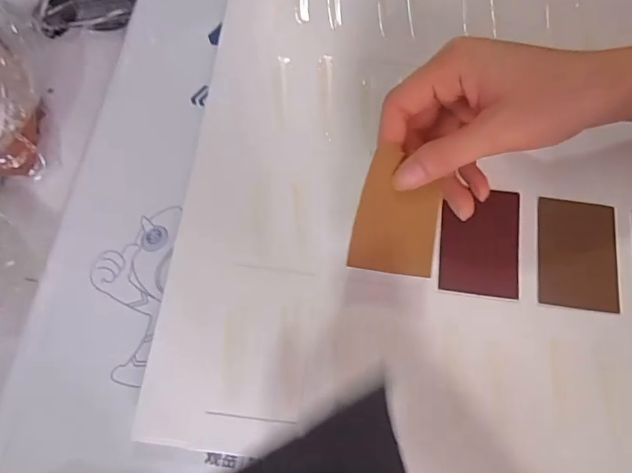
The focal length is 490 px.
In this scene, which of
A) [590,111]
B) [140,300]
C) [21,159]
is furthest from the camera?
[21,159]

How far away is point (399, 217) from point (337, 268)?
4.7cm

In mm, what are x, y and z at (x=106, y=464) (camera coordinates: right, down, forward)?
(-111, 122, 258)

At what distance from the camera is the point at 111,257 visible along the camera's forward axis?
29.0cm

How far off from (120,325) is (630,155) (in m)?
0.337

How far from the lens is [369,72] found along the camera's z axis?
1.124ft

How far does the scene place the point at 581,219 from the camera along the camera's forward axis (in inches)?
11.97

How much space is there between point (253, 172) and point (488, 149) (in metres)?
0.141

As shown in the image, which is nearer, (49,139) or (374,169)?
(374,169)

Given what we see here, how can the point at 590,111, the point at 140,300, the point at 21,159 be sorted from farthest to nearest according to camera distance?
the point at 21,159 → the point at 140,300 → the point at 590,111

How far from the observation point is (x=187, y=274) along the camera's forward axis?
11.15 inches

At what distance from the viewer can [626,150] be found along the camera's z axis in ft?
1.039

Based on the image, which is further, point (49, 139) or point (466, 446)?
point (49, 139)

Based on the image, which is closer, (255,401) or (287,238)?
(255,401)

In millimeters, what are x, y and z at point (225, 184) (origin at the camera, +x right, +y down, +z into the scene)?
(-57, -32, 305)

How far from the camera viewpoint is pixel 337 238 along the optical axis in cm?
29.3

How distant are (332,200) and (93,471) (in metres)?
0.200

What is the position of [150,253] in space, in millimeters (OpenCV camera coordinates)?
(-99, 10, 291)

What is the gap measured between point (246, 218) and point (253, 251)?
22 mm

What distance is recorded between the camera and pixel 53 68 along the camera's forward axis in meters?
0.355

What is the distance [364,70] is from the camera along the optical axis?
1.127 ft

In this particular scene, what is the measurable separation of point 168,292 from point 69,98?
18.1cm

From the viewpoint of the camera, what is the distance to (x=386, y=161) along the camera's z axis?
0.887ft
